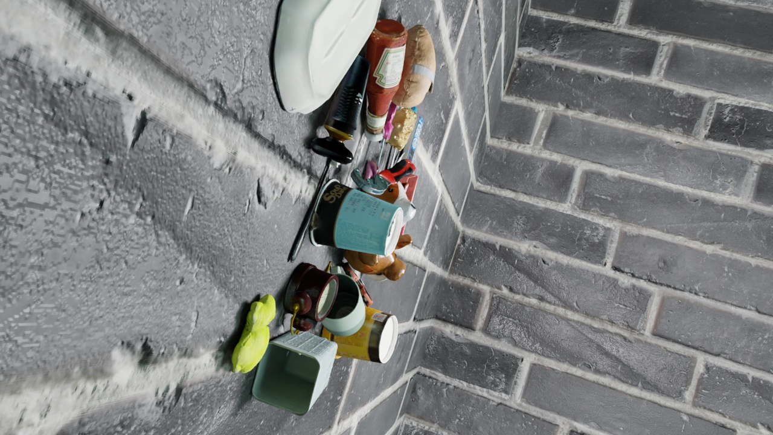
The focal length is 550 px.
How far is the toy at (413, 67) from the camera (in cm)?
97.4
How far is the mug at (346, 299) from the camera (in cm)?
97.2
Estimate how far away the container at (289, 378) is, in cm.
83.9
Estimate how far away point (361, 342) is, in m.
1.01
